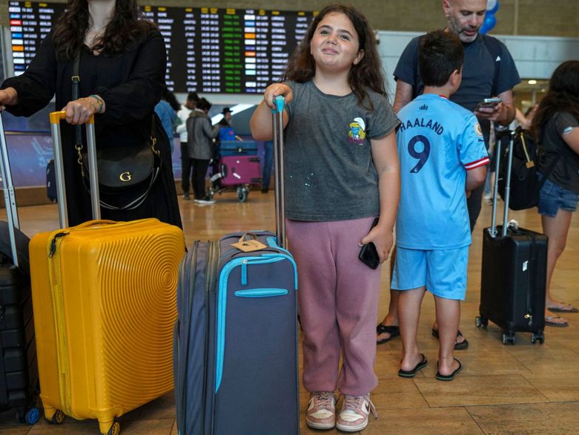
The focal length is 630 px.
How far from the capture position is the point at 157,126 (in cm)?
251

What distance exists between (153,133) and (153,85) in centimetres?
21

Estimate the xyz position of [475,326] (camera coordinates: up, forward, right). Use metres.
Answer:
(-0.62, 3.51, 1.06)

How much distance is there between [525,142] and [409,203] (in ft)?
2.97

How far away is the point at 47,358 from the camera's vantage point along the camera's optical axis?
2.20 meters

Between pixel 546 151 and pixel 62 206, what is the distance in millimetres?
2585

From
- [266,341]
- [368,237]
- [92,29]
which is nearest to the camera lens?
[266,341]

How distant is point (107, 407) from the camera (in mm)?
2118

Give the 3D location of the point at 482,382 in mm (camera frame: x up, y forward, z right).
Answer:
(-710, 2655, 830)

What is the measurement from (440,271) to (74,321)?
146 cm

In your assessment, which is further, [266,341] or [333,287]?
[333,287]

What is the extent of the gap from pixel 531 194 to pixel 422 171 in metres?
0.91

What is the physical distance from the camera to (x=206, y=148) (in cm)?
1017

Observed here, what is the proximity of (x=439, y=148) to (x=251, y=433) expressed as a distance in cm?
140

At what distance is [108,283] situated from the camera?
206 centimetres

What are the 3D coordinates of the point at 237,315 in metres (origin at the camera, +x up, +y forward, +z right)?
(-0.26, 1.68, -0.14)

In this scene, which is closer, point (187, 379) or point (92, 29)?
point (187, 379)

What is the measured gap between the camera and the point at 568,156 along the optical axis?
137 inches

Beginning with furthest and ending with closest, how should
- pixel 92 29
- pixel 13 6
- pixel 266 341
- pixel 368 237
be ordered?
pixel 13 6
pixel 92 29
pixel 368 237
pixel 266 341

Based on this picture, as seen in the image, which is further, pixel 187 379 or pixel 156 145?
pixel 156 145

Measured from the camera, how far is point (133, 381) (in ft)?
7.24

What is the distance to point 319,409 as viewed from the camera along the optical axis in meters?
2.22

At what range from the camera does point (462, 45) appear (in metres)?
2.87
